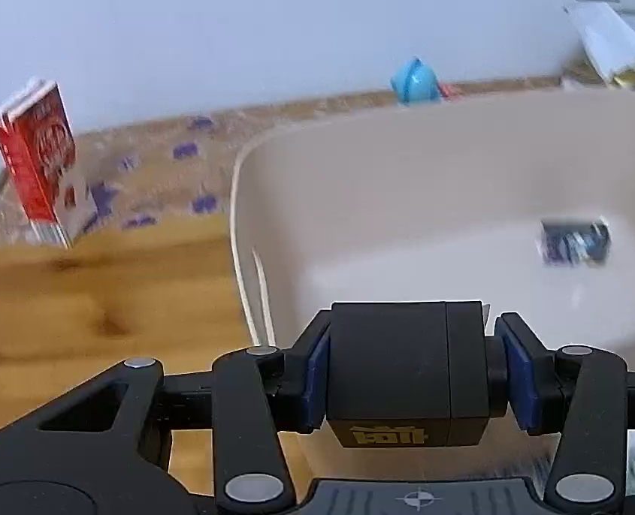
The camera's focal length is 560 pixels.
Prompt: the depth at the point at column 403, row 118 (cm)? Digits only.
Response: 33.7

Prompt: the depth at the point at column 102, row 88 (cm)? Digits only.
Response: 59.1

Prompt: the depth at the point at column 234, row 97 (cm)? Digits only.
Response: 61.8

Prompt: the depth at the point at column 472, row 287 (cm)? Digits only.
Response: 37.4

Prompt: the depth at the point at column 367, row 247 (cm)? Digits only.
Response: 39.4

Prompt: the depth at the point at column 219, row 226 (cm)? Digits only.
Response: 45.8

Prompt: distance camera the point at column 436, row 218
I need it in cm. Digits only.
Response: 38.8

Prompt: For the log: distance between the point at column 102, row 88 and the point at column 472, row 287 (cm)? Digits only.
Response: 46.6

